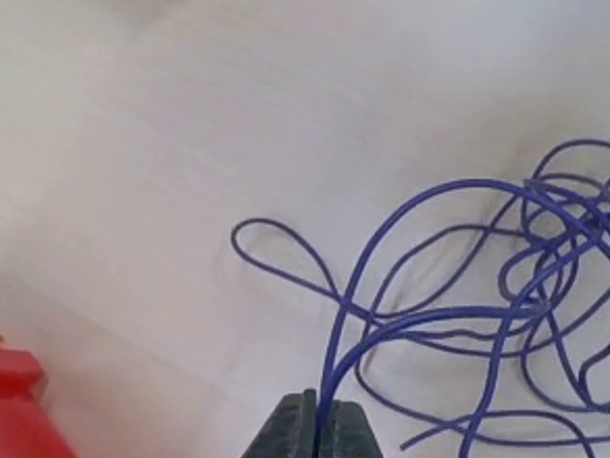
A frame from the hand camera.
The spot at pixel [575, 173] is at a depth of 286 millimeters.
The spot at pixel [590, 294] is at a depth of 276 millimeters.
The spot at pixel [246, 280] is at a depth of 294 millimeters.
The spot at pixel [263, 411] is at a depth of 284 millimeters.
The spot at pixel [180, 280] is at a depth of 298 millimeters.
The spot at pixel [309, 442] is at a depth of 115 millimeters.
